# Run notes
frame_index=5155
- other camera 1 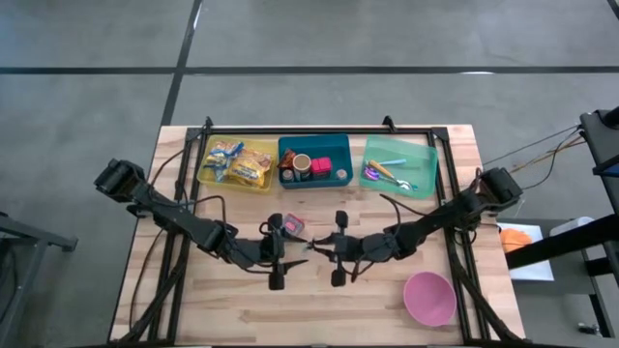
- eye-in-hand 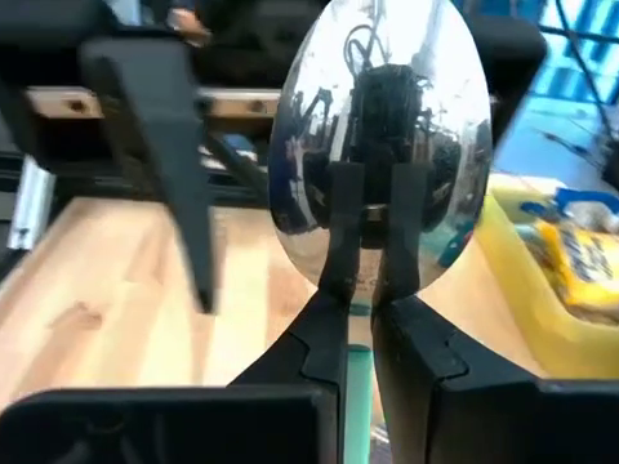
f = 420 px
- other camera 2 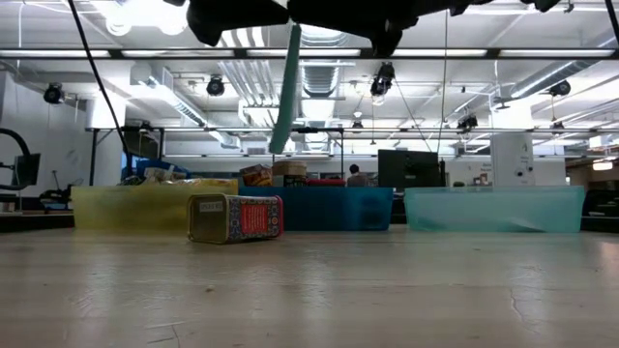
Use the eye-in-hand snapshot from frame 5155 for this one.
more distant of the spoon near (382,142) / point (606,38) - Point (606,38).
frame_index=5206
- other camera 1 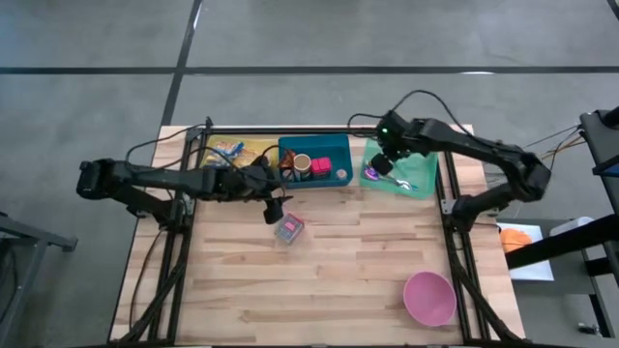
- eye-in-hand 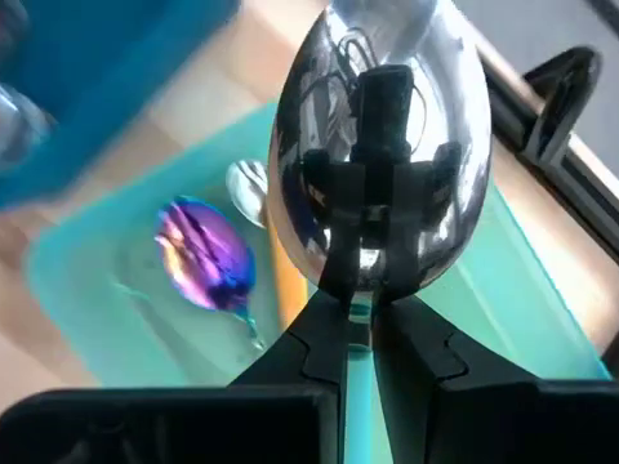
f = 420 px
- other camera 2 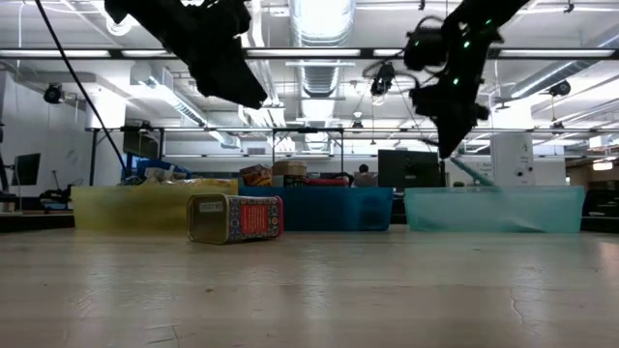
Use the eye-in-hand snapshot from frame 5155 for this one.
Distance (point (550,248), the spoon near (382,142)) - 40.5 centimetres.
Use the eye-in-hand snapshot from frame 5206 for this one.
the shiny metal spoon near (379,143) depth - 7.6 centimetres.
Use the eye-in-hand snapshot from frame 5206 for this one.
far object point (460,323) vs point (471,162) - Point (460,323).
